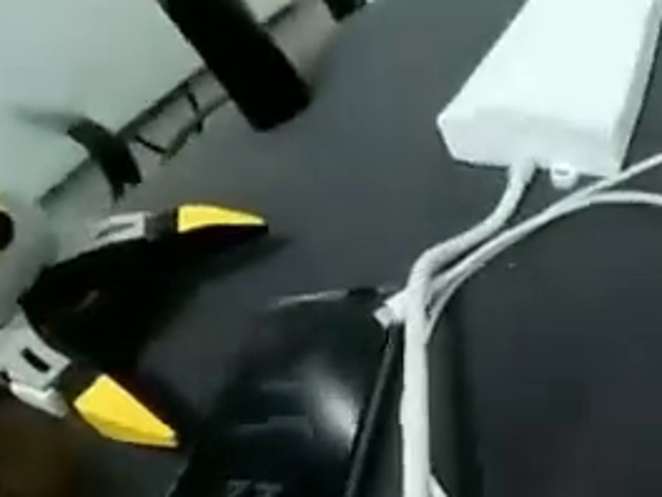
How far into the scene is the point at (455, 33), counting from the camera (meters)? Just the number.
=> 0.447
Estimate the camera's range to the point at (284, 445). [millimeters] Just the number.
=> 185
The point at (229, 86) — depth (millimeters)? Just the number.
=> 458
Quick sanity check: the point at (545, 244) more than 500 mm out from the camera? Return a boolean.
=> False
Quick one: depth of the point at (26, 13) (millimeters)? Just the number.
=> 644
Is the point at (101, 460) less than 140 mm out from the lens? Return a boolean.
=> False
